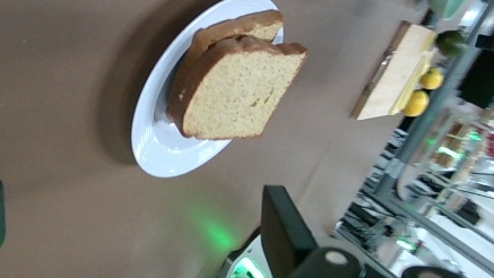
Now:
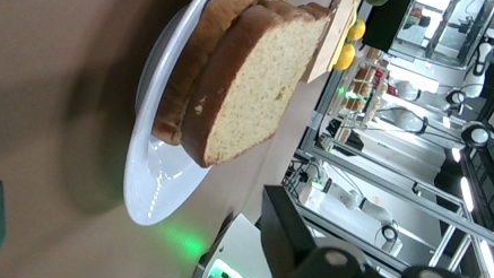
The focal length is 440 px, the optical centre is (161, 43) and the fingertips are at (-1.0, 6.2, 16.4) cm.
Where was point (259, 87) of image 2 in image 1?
[228, 92]
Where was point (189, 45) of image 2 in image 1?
[184, 57]
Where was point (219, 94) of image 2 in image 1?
[192, 89]
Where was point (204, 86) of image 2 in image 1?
[185, 82]
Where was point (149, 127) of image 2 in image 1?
[153, 102]
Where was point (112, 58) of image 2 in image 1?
[137, 58]
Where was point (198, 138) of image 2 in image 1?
[179, 115]
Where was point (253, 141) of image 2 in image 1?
[234, 133]
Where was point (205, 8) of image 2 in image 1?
[194, 36]
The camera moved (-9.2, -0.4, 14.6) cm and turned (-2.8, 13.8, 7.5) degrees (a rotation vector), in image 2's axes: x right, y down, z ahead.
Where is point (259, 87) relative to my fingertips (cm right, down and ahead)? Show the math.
Same point in image 1: (228, 92)
Lens distortion: small
Corrected for the turn = (228, 92) rotated by (2.8, -13.8, -7.5) degrees = (126, 68)
Parallax in x = 126 - 259 = -133 px
Pixels from centre = 126 - 161 = -35 px
Depth = (focal length * move right - pixels from centre * move ahead) / parallax = (440 * (-9.2) - (-35) * 14.6) / (-133) = (-4048 - (-511)) / (-133) = -3537 / (-133) = 26.6 cm
Right of the camera = (x - centre x) * depth / focal length = (259 - 161) * 26.6 / 440 = 5.9 cm
Down from the camera = (y - centre y) * depth / focal length = (87 - 43) * 26.6 / 440 = 2.7 cm
From the fingertips = (right, down, depth) - fingertips = (5.9, 2.7, 26.6) - (-1.0, 6.2, 16.4) = (6.9, -3.5, 10.2) cm
Would the fingertips close on that exact spot? no
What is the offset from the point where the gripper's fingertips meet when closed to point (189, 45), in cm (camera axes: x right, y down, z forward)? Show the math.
Same point in image 1: (184, 57)
Lens distortion: small
Corrected for the turn = (184, 57) rotated by (2.8, -13.8, -7.5) degrees = (78, 39)
Parallax in x = 78 - 189 = -111 px
Pixels from centre = 78 - 161 = -83 px
Depth = (focal length * move right - pixels from centre * move ahead) / parallax = (440 * (-9.2) - (-83) * 14.6) / (-111) = (-4048 - (-1211.8)) / (-111) = -2836.2 / (-111) = 25.6 cm
Right of the camera = (x - centre x) * depth / focal length = (189 - 161) * 25.6 / 440 = 1.6 cm
Down from the camera = (y - centre y) * depth / focal length = (45 - 43) * 25.6 / 440 = 0.1 cm
From the fingertips = (right, down, depth) - fingertips = (1.6, 0.1, 25.6) - (-1.0, 6.2, 16.4) = (2.6, -6.1, 9.2) cm
Would the fingertips close on that exact spot? no
